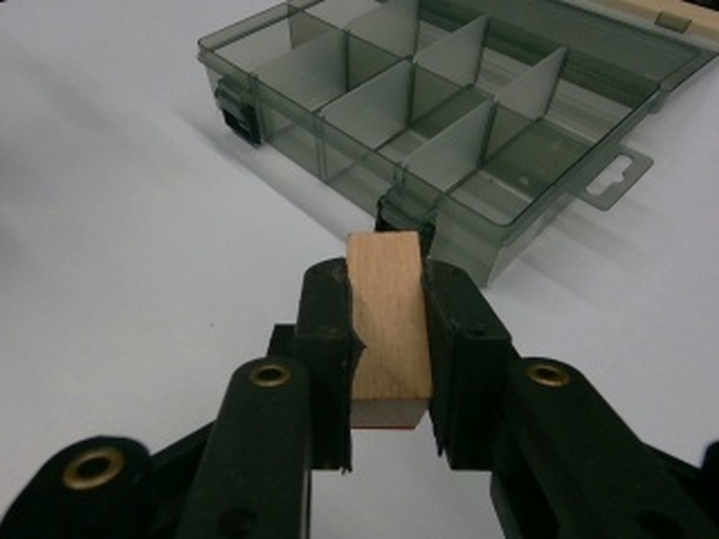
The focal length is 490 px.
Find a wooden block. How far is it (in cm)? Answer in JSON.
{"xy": [392, 373], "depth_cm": 7.8}
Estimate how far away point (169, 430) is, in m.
0.172
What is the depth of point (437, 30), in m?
0.299
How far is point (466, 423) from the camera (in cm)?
7.3
